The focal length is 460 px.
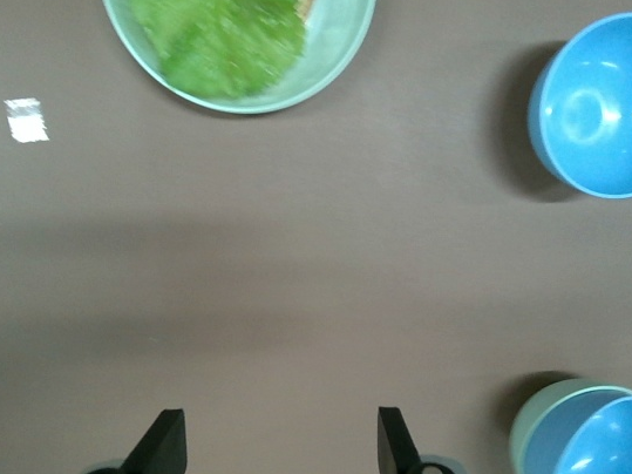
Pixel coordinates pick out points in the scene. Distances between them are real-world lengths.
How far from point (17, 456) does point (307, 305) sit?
0.293 m

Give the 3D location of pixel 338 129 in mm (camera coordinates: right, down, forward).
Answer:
(18, -88, 378)

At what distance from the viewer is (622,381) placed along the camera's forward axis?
437mm

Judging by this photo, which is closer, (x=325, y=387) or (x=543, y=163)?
(x=543, y=163)

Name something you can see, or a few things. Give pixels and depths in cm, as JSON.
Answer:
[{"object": "pale mint-green bowl", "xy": [530, 420], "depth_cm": 38.6}, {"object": "plate", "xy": [347, 41], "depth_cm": 35.2}, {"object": "sky-blue bowl", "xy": [592, 455], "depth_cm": 41.1}]

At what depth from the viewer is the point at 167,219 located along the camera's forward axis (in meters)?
0.376

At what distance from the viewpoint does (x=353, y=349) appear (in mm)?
406

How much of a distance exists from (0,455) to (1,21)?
0.362 metres

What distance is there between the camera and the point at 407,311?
0.406 meters

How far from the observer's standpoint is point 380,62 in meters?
0.374

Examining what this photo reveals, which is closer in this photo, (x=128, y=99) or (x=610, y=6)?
(x=128, y=99)

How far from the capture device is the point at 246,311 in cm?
39.3

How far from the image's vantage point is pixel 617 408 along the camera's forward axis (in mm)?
393

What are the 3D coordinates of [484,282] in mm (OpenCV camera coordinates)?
(152, 41, 409)

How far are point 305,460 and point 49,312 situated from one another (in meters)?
0.263

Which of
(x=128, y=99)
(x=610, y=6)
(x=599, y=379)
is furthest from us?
(x=599, y=379)

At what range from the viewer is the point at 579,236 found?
1.350 feet

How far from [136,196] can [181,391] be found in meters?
0.174
